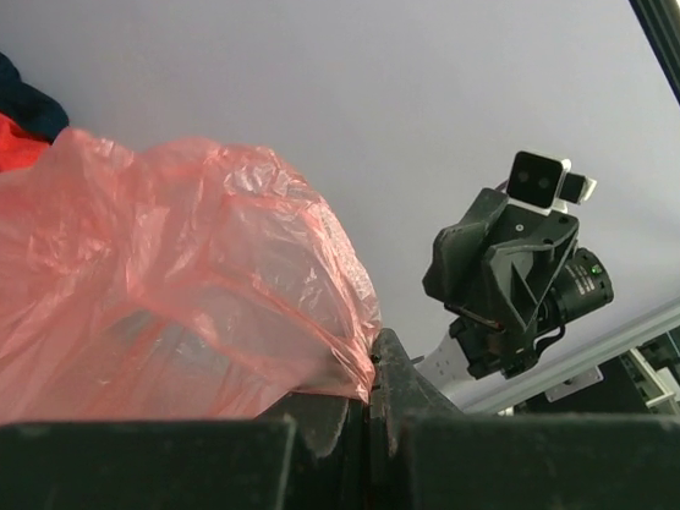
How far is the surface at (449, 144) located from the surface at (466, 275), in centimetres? 48.7 centimetres
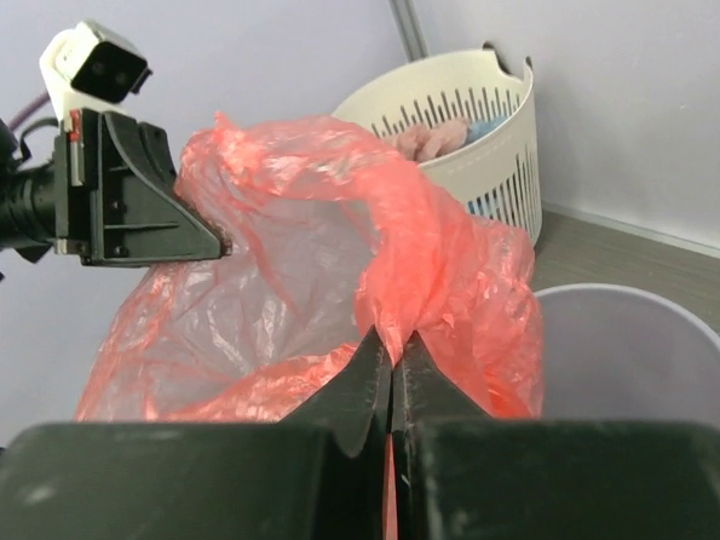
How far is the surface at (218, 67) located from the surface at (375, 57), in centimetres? 30.3 centimetres
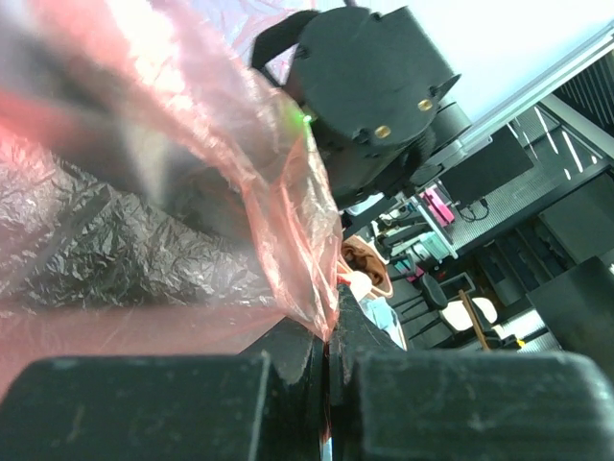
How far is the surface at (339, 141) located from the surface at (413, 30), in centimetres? 5.3 centimetres
